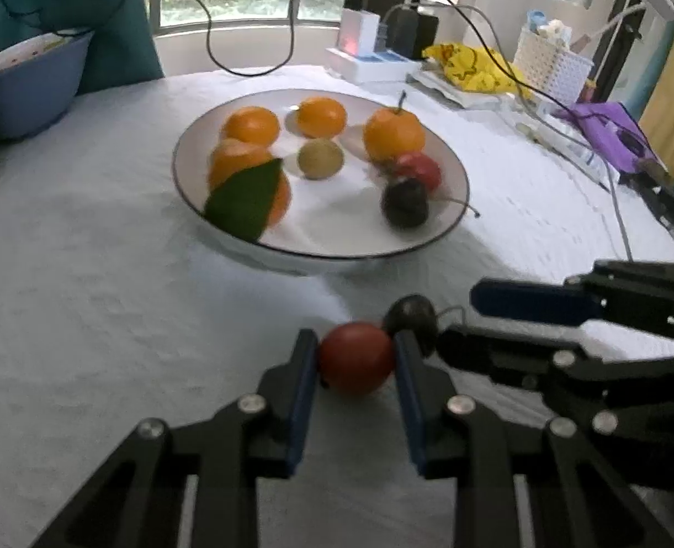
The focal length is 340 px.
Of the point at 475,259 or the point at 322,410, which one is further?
the point at 475,259

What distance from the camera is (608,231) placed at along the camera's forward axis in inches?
9.42

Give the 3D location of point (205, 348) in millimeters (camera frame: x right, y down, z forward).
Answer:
(-55, 32, 132)

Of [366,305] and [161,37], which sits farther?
[161,37]

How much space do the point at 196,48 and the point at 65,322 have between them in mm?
1769

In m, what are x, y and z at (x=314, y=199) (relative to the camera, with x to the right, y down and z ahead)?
(-0.013, -0.044, 0.196)

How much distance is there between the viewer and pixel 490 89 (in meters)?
0.341

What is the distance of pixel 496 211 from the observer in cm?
22.5

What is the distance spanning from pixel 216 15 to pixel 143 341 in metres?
1.910

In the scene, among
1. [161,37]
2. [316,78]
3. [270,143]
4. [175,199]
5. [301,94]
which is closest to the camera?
[175,199]

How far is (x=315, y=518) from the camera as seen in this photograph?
98 millimetres

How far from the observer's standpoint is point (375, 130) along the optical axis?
20.7cm

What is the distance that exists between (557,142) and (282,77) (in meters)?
0.327

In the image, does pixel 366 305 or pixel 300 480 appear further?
pixel 366 305

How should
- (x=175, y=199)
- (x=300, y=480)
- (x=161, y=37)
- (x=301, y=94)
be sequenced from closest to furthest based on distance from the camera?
(x=300, y=480), (x=175, y=199), (x=301, y=94), (x=161, y=37)

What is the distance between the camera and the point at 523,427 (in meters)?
0.071

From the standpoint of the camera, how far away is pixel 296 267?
15.1cm

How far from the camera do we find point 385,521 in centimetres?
10.0

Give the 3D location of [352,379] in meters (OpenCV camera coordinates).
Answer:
(0.005, 0.036, 0.111)

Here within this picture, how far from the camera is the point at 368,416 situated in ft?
0.415

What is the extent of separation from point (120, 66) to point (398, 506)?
1.436ft

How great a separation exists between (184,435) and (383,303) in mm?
112

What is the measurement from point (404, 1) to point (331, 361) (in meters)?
0.515
